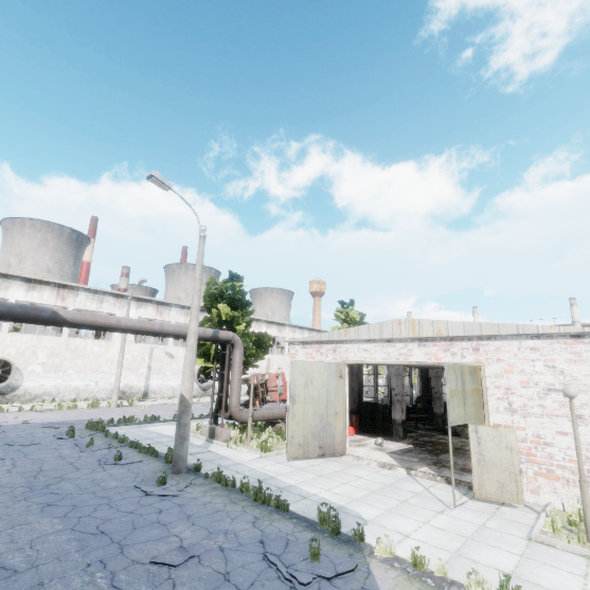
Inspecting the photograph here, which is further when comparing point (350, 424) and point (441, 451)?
point (350, 424)

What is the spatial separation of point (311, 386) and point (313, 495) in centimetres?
490

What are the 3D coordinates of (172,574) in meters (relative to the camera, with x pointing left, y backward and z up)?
(2.17, -5.94, -4.92)

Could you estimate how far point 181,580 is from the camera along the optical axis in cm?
578

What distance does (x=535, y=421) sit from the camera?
10809 millimetres

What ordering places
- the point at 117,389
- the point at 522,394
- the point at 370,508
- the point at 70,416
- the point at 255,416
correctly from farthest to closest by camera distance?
1. the point at 117,389
2. the point at 70,416
3. the point at 255,416
4. the point at 522,394
5. the point at 370,508

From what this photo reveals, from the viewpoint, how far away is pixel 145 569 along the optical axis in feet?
19.8

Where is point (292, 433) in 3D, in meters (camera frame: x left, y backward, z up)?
(0.11, -13.79, -5.63)

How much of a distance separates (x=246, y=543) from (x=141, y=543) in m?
2.13

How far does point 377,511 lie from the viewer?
9241mm

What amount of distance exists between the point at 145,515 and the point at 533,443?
11.2m

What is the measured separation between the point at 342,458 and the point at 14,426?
56.7 ft

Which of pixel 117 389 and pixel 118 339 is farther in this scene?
pixel 118 339

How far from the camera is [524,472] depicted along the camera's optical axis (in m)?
10.8

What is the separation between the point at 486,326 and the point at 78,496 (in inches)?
531

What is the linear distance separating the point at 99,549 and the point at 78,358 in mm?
26889

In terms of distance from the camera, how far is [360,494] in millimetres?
10441

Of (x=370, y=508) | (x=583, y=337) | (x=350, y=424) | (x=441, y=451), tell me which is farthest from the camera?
(x=350, y=424)

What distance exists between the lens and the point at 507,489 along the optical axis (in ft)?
32.9

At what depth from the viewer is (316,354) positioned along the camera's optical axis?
16.8 m

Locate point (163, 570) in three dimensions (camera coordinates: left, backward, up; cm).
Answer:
(236, -604, -493)

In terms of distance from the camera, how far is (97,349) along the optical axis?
30.1 m

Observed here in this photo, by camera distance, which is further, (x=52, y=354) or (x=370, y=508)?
(x=52, y=354)
